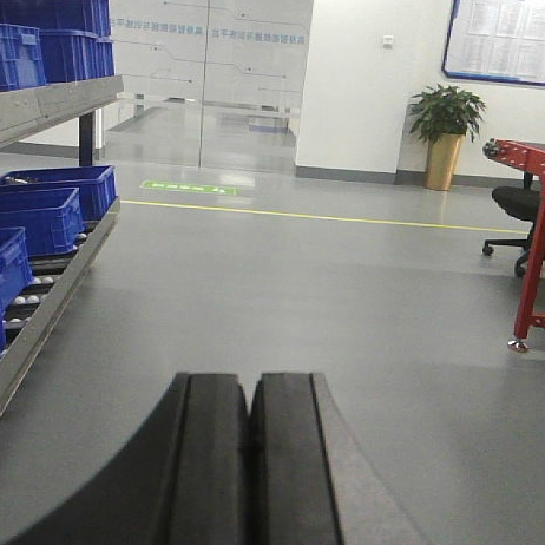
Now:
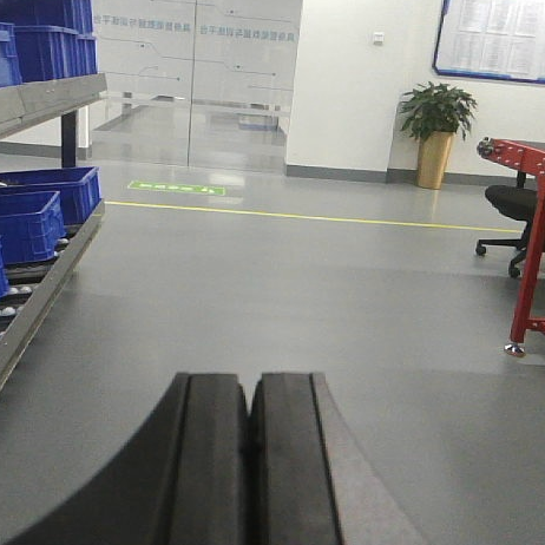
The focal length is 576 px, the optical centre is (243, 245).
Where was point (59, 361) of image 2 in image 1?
[77, 350]
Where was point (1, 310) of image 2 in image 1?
[26, 299]
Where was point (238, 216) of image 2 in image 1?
[249, 215]
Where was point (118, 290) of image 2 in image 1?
[133, 285]
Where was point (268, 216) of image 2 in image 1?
[278, 216]
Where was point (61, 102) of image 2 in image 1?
[83, 102]
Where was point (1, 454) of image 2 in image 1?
[25, 435]
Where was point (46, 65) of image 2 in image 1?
[68, 67]
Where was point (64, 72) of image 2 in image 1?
[84, 74]
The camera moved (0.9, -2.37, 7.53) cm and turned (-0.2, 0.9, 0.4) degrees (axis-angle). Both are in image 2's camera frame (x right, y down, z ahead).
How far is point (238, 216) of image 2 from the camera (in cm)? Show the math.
In image 1: (249, 215)
Lens distortion: small
Without the rotation = (249, 215) rotated by (0.2, -0.9, -0.4) degrees = (240, 213)
Parallax in y = 213 - 216 = -3 px, too small to triangulate
Estimated depth ~ 387.8 cm
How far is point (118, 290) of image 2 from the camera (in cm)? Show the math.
In image 1: (133, 285)
Lens distortion: small
Without the rotation = (133, 285) rotated by (0.2, -0.9, -0.4) degrees = (124, 284)
Parallax in x = 124 - 118 = 6 px, too small to triangulate
Estimated depth ~ 250.8 cm
